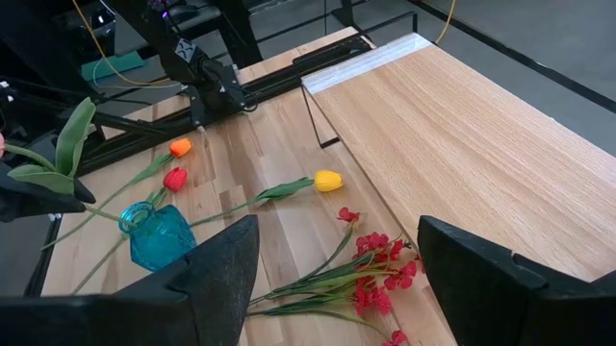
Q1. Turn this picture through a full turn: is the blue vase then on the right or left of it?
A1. left

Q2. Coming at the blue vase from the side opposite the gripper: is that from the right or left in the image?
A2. left

